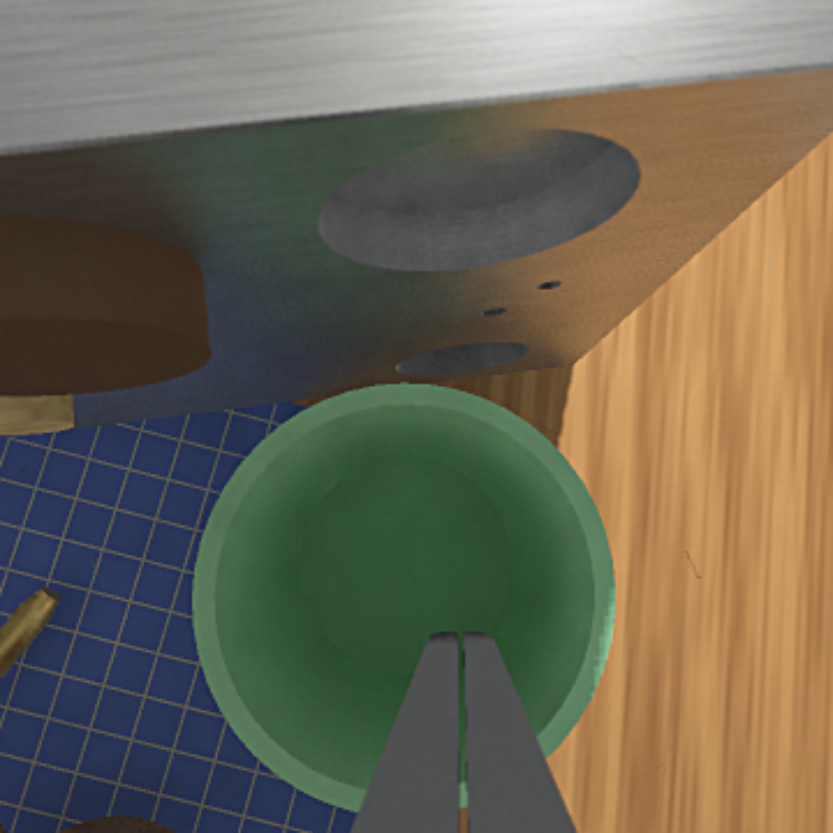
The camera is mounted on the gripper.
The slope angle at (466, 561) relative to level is 0 deg.
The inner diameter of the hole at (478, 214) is 48 millimetres.
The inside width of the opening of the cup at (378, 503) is 78 millimetres.
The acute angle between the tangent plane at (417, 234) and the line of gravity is 70 deg.
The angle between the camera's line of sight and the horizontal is 82 deg.
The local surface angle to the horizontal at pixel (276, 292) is 90 deg.
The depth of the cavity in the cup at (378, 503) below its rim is 91 millimetres.
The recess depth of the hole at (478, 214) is 11 millimetres.
